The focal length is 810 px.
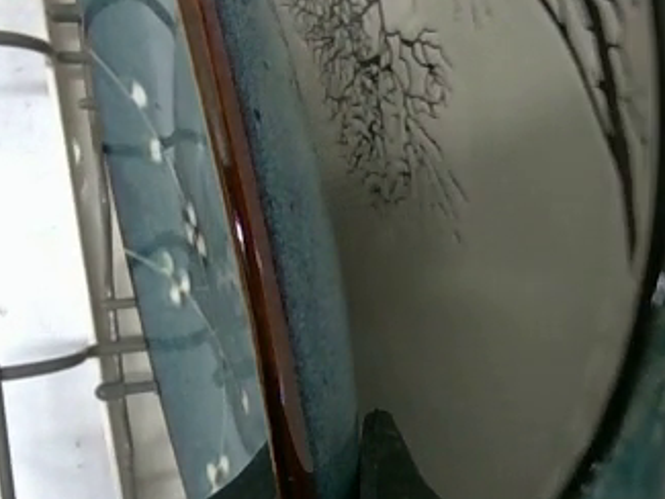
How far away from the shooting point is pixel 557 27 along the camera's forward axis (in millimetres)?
142

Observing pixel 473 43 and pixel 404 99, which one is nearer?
pixel 473 43

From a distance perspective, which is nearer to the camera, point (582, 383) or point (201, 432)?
point (582, 383)

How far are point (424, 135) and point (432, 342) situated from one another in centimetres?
4.7

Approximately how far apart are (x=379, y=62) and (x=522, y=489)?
11.0cm

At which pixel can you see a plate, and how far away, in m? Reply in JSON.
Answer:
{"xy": [181, 234], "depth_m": 0.201}

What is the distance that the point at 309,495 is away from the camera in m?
0.10

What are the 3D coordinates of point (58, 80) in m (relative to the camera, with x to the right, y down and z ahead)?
(-0.094, -0.057, 0.286)

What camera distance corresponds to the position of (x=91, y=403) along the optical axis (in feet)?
1.10

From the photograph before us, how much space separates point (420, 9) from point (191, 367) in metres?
0.11

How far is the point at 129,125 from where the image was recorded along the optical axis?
21.3cm

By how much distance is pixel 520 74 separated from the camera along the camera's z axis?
0.501 ft

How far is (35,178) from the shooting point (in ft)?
1.08

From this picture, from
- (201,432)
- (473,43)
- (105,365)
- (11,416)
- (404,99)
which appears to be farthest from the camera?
(11,416)

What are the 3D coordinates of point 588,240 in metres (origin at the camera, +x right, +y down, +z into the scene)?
(0.044, -0.002, 0.136)

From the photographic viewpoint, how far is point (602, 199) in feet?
0.43

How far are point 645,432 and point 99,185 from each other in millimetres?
210

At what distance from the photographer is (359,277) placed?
21.1 cm
